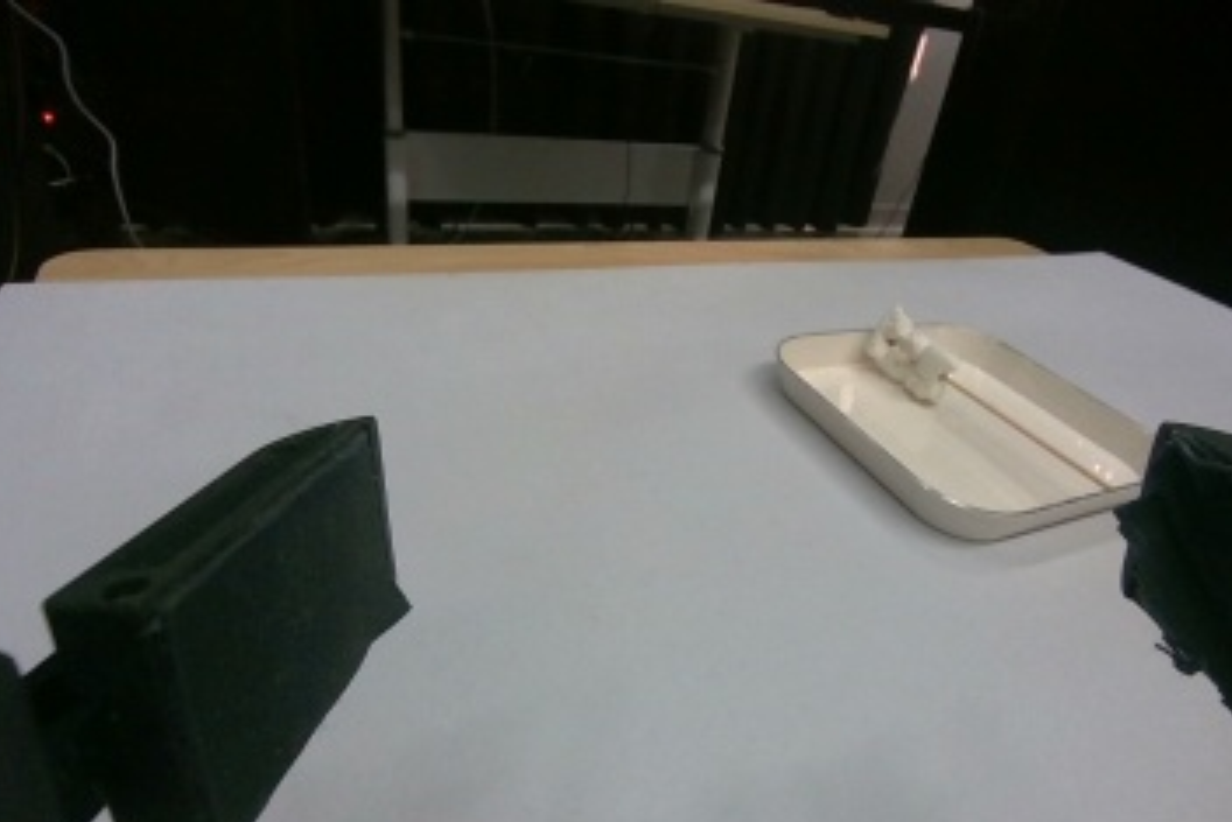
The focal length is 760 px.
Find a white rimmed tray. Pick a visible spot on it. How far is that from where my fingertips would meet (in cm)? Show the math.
Where the fingertips would meet: pixel (755, 463), depth ≈ 11.2 cm
White rimmed tray: pixel (1013, 459), depth ≈ 34.7 cm
Forward = object depth − fingertip depth = 34.7 − 11.2 = 23.5 cm
Right of the fingertips ≈ 14.1 cm
Down from the fingertips ≈ 1.2 cm
Straight-line distance = √(forward² + right² + down²) = √(23.5² + 14.1² + 1.2²) = 27.4 cm
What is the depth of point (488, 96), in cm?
167.3
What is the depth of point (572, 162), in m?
1.789
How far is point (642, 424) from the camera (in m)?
0.327
